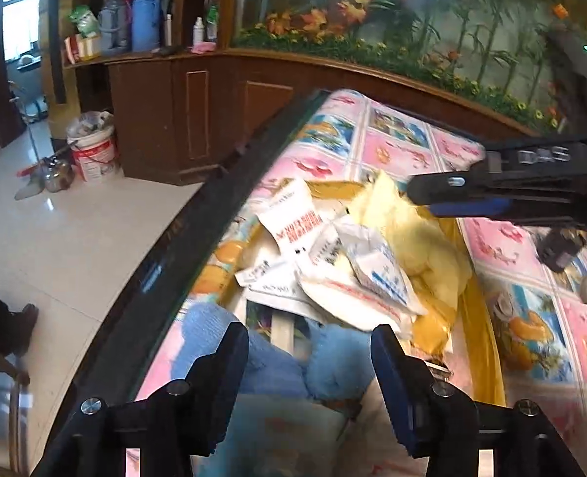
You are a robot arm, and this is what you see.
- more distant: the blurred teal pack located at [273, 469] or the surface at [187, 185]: surface at [187, 185]
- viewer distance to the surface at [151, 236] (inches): 51.5
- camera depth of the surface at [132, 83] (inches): 48.2
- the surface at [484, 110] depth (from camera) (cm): 110.5
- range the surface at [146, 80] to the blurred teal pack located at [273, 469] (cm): 158.0
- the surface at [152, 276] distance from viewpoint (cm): 23.9
